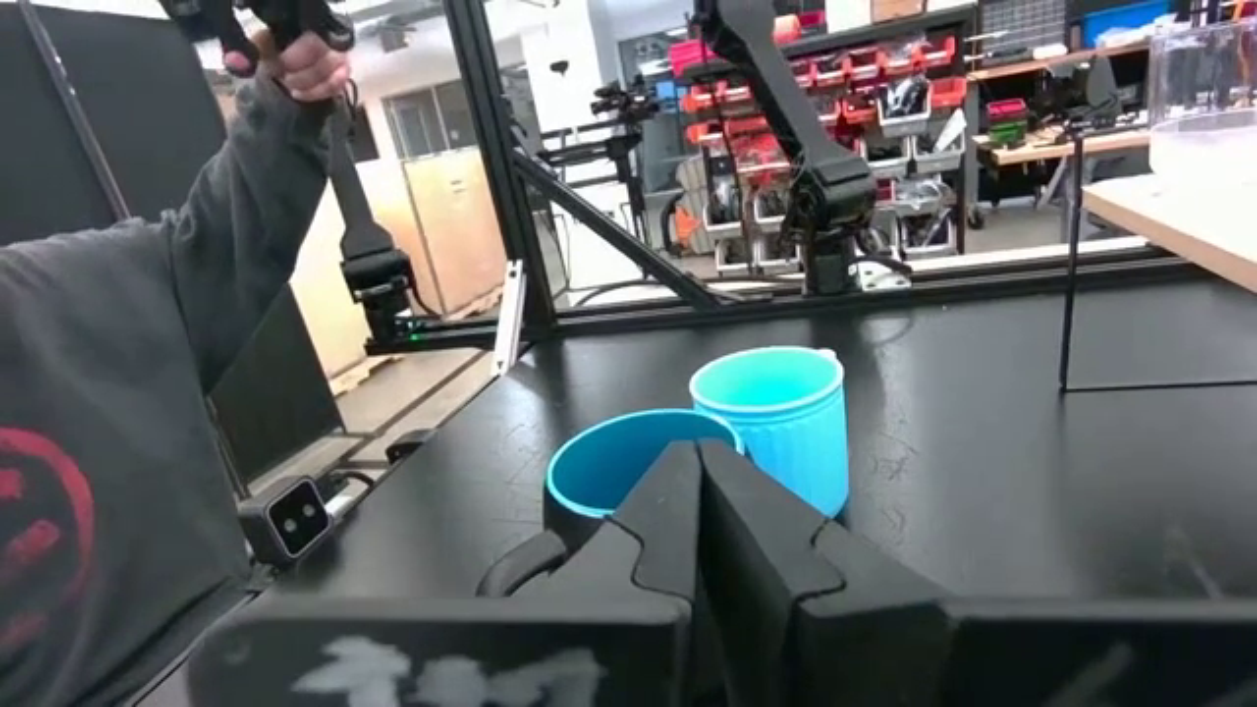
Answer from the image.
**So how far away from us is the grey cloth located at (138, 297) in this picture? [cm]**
48.8

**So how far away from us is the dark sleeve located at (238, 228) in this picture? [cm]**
52.6

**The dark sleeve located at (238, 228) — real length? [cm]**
20.4

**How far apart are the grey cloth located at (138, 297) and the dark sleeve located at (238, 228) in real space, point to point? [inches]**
3.6

